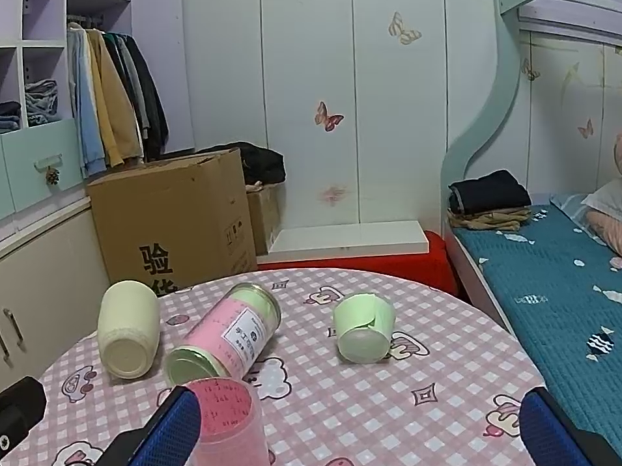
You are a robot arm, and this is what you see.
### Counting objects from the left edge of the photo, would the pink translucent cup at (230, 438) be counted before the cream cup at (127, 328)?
no

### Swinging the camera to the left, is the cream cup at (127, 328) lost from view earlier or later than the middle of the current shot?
later

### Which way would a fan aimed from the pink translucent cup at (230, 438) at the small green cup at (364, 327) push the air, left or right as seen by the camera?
right

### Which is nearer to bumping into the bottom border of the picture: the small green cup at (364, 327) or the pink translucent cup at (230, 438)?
the pink translucent cup

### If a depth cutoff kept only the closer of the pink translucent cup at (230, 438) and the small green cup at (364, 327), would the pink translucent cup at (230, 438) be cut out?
no

